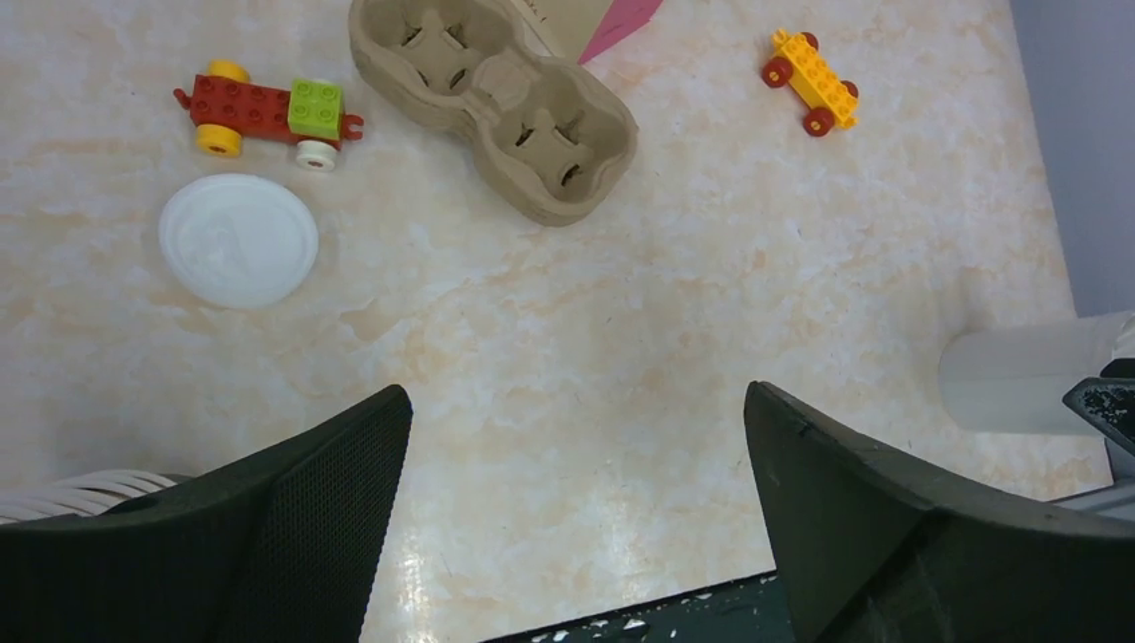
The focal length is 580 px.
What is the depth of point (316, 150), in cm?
41.2
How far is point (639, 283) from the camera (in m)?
0.504
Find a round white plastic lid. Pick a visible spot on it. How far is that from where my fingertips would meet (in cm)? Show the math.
Where the fingertips would meet: at (577, 397), depth ~ 14.9 cm
Round white plastic lid: at (238, 235), depth ~ 39.0 cm
Ahead = object depth - fingertip depth = 39.0 - 14.9 = 24.1 cm
Right of the fingertips ~ -23.0 cm
Down from the fingertips ~ -7.8 cm
Distance = sqrt(ahead**2 + right**2 + down**2) = sqrt(24.1**2 + (-23.0)**2 + (-7.8)**2) = 34.2 cm
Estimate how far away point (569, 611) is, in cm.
44.6
